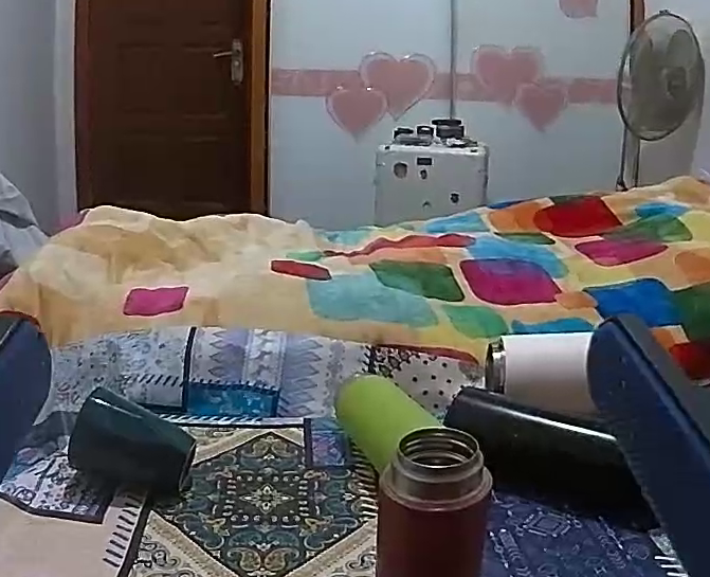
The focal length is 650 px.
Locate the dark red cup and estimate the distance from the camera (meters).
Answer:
(430, 533), 0.317 meters

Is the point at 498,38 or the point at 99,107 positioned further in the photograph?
the point at 99,107

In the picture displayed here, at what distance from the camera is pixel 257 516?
47.0cm

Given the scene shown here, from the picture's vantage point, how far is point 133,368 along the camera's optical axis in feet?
2.554

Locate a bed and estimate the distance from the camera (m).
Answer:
(424,278), 1.040 m

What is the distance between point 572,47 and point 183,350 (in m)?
2.120

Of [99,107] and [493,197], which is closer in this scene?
[493,197]

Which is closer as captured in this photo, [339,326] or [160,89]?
[339,326]

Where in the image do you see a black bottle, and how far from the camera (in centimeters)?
(530, 437), 48.6 centimeters

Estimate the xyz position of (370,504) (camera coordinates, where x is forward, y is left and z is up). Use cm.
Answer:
(48.8, -1.3, -16.9)

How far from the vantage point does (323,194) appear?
7.969 feet

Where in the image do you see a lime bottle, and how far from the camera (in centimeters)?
(382, 411), 52.1 centimeters

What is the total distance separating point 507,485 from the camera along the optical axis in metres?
0.504

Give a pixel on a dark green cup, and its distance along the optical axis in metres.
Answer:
(130, 445), 0.463 metres

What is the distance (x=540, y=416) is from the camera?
493 millimetres

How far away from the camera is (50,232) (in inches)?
109.35

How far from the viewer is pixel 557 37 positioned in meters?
2.306

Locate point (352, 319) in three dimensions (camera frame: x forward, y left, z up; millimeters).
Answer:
(868, 3, -41)

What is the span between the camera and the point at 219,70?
279.1 cm

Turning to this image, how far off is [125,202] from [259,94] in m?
1.058

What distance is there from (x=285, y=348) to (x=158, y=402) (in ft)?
0.556

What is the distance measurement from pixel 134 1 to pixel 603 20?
208.3 cm
